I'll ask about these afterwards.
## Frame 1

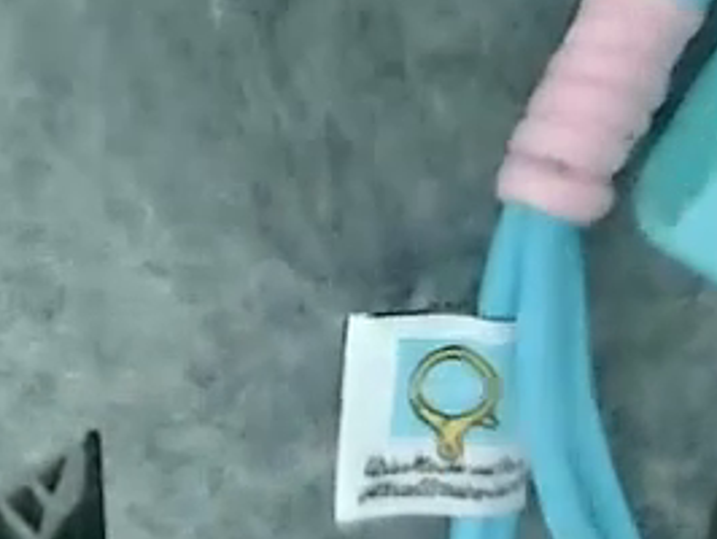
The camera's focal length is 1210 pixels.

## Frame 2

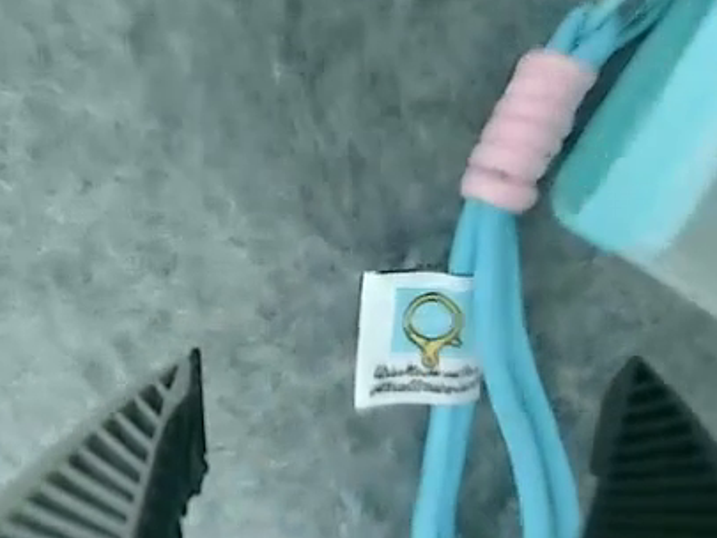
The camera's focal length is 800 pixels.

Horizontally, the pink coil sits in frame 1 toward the right.
